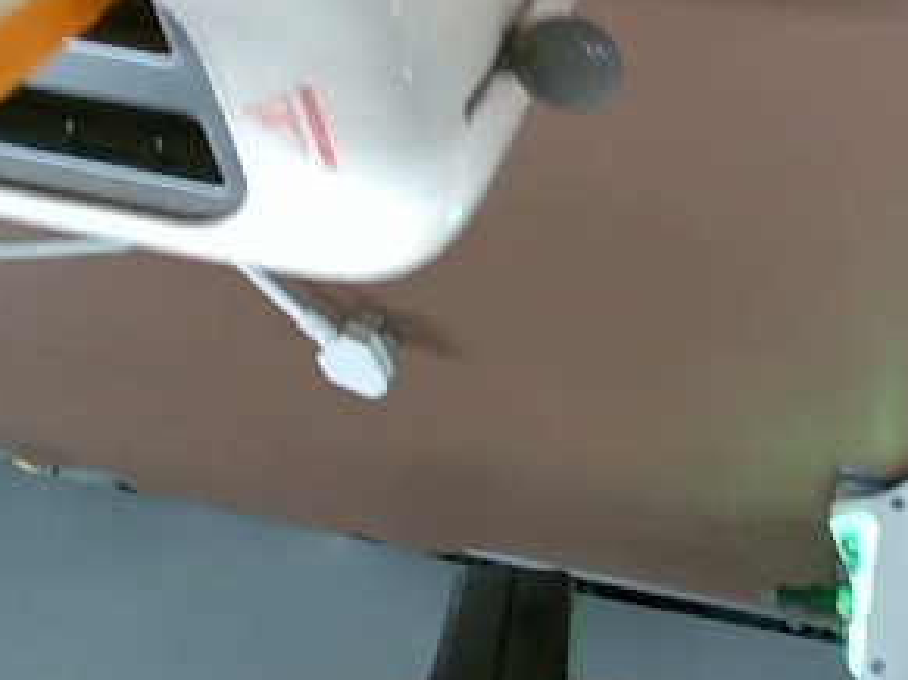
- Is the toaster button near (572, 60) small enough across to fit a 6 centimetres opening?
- yes
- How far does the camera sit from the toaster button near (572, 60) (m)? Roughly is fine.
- Looks like 0.25 metres.
